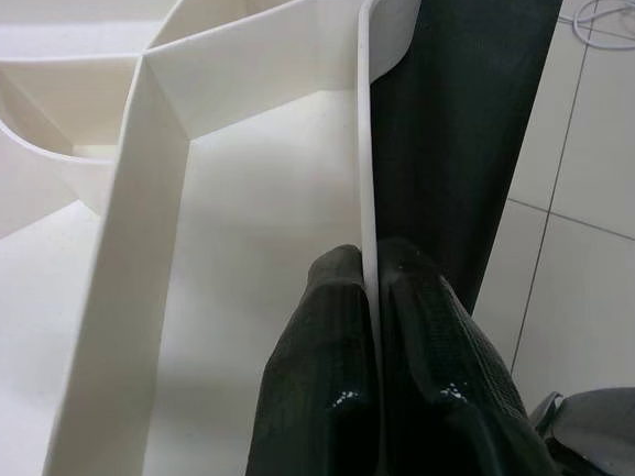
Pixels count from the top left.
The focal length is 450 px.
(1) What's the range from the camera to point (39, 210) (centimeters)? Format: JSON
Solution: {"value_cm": 16}
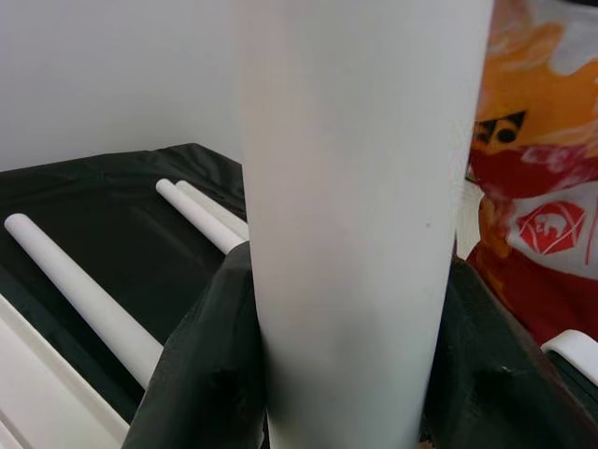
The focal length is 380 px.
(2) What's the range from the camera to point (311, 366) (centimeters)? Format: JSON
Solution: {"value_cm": 6}
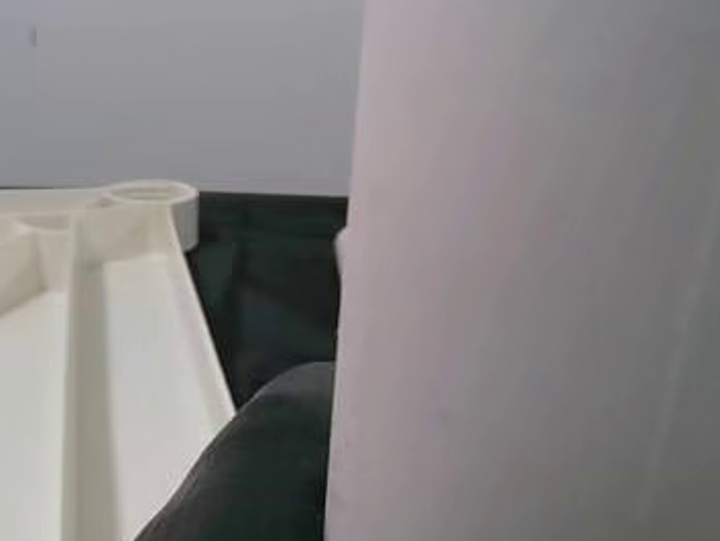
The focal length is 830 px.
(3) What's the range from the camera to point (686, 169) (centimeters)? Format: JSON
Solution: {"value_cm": 5}
